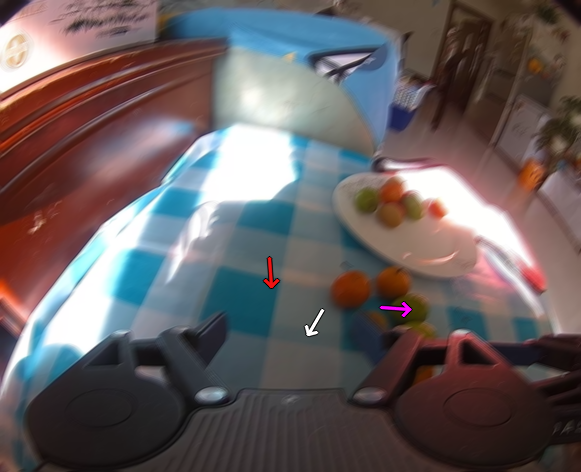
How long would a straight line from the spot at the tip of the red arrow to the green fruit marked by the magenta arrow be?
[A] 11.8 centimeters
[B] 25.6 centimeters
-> A
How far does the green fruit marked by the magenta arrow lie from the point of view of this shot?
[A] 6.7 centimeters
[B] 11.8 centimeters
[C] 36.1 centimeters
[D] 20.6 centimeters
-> D
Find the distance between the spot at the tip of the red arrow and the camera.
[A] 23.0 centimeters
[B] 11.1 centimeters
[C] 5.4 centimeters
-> A
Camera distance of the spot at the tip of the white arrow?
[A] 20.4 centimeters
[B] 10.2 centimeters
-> A
